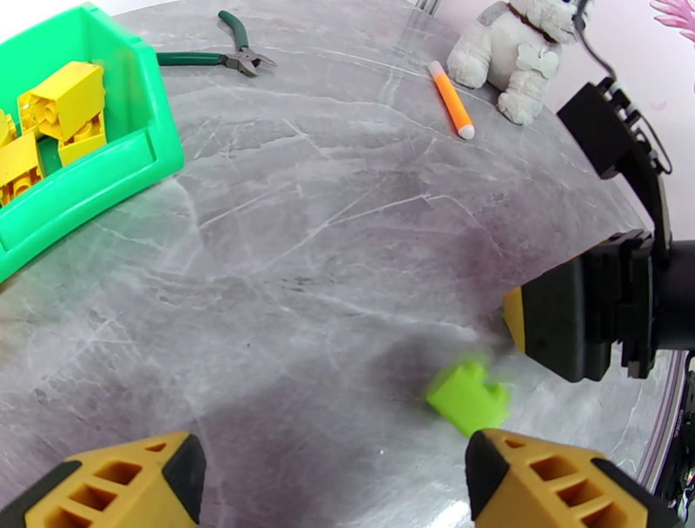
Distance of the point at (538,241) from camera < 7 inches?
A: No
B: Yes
A
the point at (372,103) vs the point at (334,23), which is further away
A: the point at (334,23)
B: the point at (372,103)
A
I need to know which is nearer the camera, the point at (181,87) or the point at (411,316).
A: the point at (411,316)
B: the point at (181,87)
A
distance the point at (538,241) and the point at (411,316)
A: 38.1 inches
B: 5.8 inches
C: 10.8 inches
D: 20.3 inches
B
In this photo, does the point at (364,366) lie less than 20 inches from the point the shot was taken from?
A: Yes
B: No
A
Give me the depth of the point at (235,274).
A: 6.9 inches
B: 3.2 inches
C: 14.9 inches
A
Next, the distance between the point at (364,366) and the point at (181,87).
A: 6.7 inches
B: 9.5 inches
B
